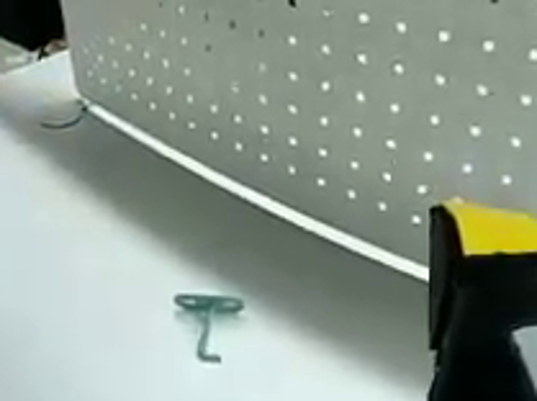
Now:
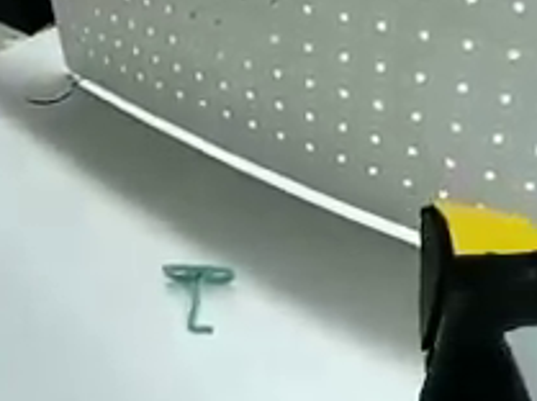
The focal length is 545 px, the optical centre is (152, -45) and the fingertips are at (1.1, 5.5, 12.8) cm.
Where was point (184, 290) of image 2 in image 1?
[194, 318]
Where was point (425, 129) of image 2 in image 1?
[436, 169]
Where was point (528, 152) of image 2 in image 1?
[535, 194]
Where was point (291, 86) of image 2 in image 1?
[305, 122]
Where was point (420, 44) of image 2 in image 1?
[435, 88]
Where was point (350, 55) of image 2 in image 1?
[366, 95]
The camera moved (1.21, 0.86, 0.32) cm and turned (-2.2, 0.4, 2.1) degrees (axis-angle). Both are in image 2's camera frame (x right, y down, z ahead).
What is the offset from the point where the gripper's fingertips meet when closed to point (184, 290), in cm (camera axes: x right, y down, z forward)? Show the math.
Same point in image 1: (194, 318)
Lens distortion: too large to triangulate
Depth by eye ≈ 29.7 cm
Right of the camera ≈ 2.0 cm
Down from the camera ≈ 21.2 cm
From the fingertips = (right, down, depth) − fingertips = (2.0, 21.2, 29.7) − (1.1, 5.5, 12.8) = (0.9, 15.7, 16.9) cm
Would the fingertips close on that exact spot? no
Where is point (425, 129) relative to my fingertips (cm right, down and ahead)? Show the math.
Same point in image 1: (436, 169)
Lens distortion: too large to triangulate
Depth by eye ≈ 27.2 cm
Right of the camera ≈ 15.6 cm
Down from the camera ≈ 10.0 cm
From the fingertips = (right, down, depth) − fingertips = (15.6, 10.0, 27.2) − (1.1, 5.5, 12.8) = (14.5, 4.5, 14.4) cm
Would the fingertips close on that exact spot? no
